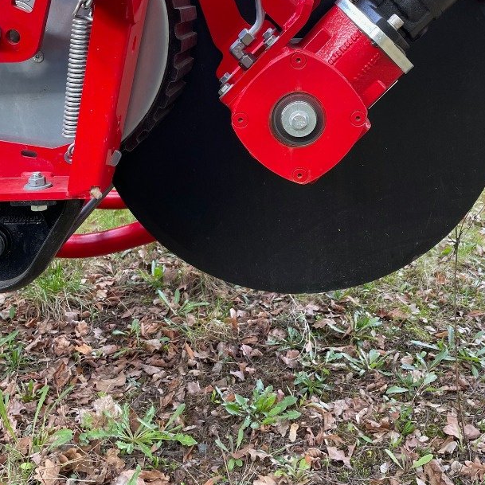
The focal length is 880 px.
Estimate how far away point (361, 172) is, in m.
1.457
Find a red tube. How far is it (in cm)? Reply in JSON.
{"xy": [106, 241], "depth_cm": 171.5}
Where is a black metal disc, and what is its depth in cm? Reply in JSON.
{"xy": [366, 184], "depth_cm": 145.9}
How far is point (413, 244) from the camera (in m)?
1.462
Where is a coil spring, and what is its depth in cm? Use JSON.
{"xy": [76, 73], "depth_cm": 122.5}
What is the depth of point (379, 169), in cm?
145.3
